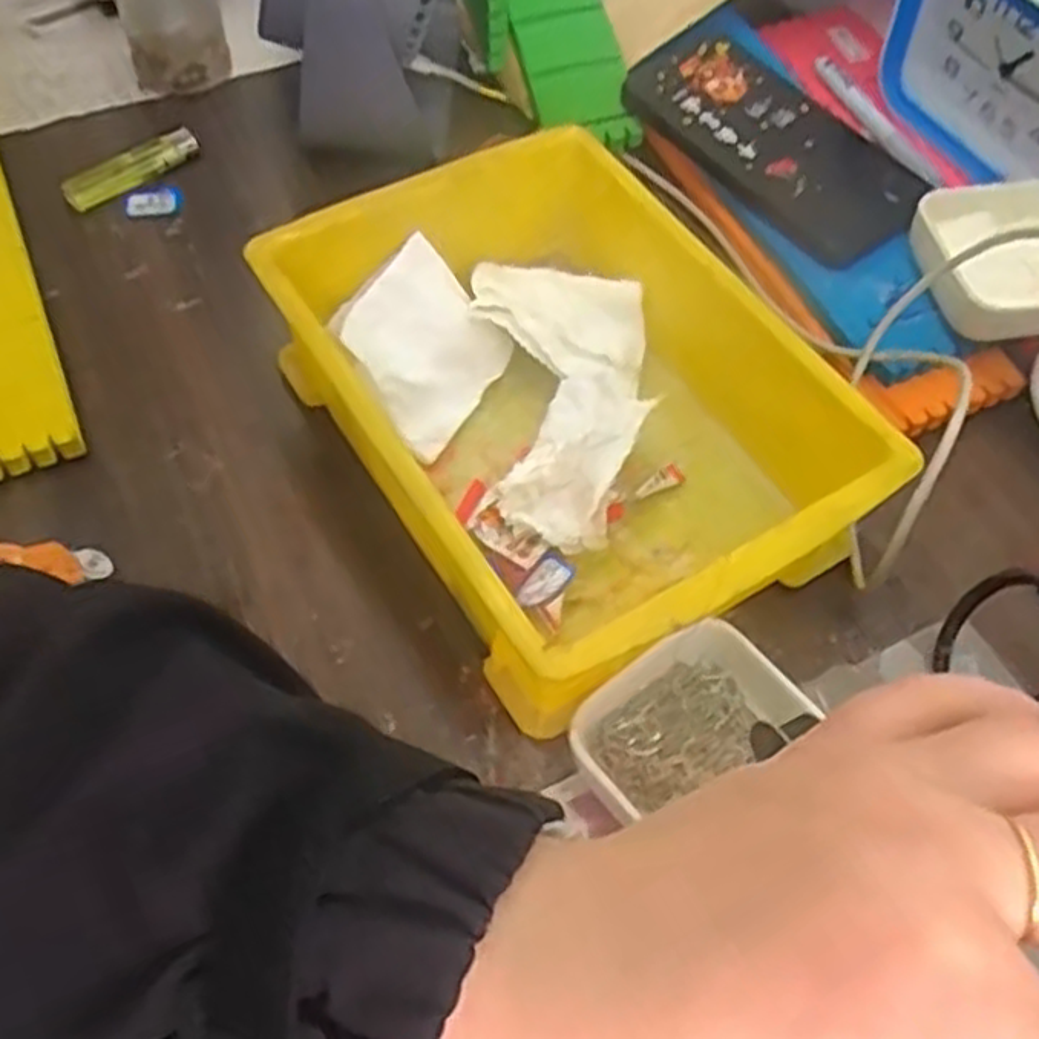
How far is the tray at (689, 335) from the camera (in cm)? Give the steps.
Endpoints: (428, 169), (724, 614)
True span ≈ 23.4 cm
Apparent span = √((724 − 428)² + (614 − 169)²) = 534 px
Focal length ≈ 980 px
Depth = focal length × true span / apparent span = 980 × 23.4 / 534 = 42.9 cm
